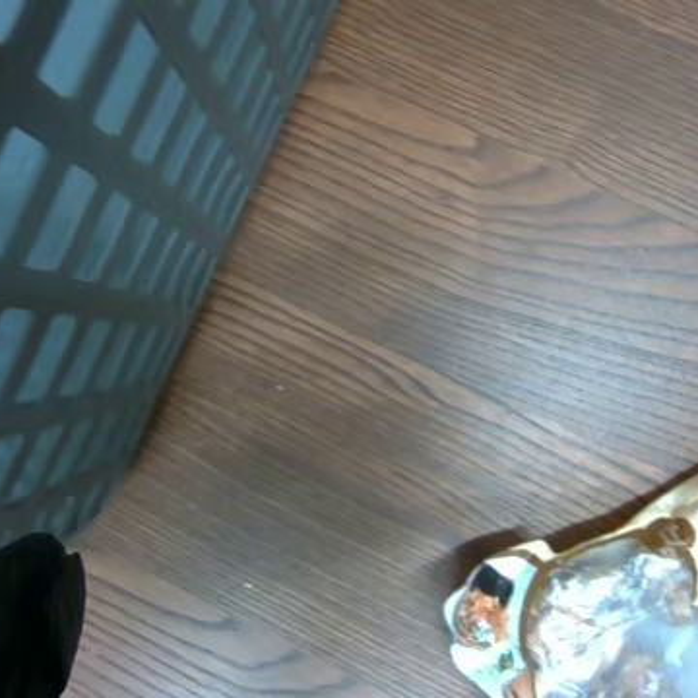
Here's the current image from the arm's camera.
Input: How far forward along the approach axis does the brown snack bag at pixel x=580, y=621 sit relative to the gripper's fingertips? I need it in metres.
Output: Approx. 0.144 metres.
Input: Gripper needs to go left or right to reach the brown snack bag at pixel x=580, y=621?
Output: Right.
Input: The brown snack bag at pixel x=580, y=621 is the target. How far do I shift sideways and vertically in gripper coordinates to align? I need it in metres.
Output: Right 0.099 metres, down 0.178 metres.
